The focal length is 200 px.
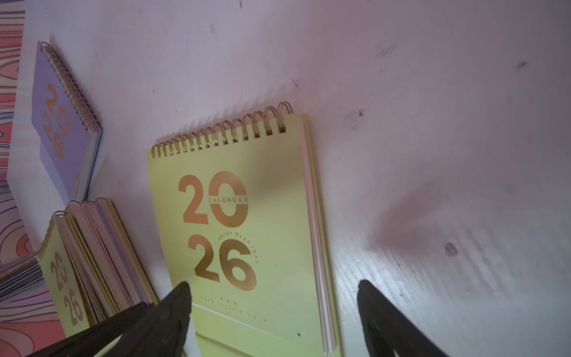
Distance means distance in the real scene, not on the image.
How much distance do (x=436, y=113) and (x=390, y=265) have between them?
7.5 cm

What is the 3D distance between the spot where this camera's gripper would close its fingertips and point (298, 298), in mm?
50

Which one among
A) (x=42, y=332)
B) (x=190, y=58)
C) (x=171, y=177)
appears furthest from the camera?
(x=42, y=332)

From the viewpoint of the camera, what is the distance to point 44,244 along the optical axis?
26.2cm

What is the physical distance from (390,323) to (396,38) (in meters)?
0.111

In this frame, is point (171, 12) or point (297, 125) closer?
point (297, 125)

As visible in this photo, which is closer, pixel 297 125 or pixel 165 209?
pixel 297 125

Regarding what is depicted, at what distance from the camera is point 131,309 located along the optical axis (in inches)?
6.97

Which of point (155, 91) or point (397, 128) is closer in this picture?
point (397, 128)

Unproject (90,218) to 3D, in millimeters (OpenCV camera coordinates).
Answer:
(-216, 44, 233)

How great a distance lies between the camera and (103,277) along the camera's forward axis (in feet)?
0.718

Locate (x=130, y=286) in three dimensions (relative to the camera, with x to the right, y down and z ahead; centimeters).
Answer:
(-16.7, 11.6, 23.0)

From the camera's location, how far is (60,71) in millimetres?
250

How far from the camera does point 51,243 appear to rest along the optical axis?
0.795ft

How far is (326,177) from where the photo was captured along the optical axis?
0.119 m

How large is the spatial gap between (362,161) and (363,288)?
0.192ft

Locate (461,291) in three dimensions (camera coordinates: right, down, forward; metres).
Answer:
(0.090, 0.051, 0.096)

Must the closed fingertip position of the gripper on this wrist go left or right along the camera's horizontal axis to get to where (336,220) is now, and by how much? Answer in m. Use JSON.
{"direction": "right", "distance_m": 0.036}

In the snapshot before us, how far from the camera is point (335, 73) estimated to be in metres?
0.105

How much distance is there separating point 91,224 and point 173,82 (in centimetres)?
19.1

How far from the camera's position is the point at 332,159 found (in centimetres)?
11.5

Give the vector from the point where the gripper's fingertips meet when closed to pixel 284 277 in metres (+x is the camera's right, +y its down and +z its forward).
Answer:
(0.005, 0.013, 0.042)

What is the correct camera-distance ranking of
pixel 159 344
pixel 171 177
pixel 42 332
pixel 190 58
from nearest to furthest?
1. pixel 159 344
2. pixel 190 58
3. pixel 171 177
4. pixel 42 332

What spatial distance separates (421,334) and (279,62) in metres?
0.133

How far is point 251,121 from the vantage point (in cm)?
13.5

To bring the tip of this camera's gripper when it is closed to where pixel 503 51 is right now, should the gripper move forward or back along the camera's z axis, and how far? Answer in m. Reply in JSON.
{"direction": "back", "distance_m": 0.019}

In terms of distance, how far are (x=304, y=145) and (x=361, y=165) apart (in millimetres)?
33
